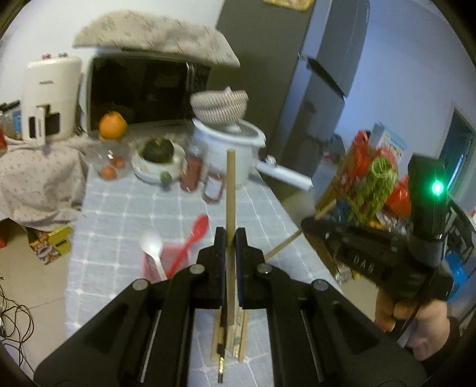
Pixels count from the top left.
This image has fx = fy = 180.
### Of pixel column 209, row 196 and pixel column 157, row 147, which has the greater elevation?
Pixel column 157, row 147.

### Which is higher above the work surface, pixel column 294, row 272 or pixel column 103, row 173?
Pixel column 103, row 173.

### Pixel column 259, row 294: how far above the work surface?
266 millimeters.

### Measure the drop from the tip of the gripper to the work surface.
235 millimeters.

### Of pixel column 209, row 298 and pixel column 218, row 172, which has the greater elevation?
Pixel column 209, row 298.

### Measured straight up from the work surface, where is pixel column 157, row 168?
63 millimeters.

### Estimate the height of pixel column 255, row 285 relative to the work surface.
264 millimeters.

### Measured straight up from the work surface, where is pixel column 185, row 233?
0 millimeters.

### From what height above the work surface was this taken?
336 millimeters.

